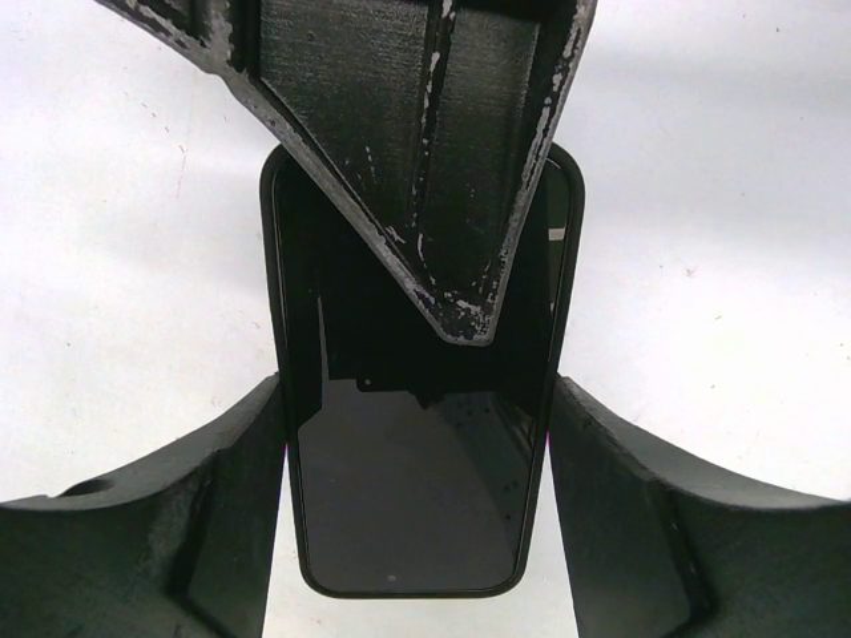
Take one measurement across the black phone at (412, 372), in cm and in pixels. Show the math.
Real size ≈ 7.4 cm
Edges: (281, 373), (556, 371)
Apparent size = √((556 − 281)² + (373 − 371)²) = 275 px
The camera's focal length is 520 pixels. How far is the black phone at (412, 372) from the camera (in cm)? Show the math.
Distance = focal length × real size ÷ apparent size = 520 × 7.4 ÷ 275 = 14.0 cm
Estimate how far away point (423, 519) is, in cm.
15.6
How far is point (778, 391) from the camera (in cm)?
22.8
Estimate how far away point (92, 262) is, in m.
0.35
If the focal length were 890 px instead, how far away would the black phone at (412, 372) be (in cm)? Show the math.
Distance = focal length × real size ÷ apparent size = 890 × 7.4 ÷ 275 = 23.9 cm
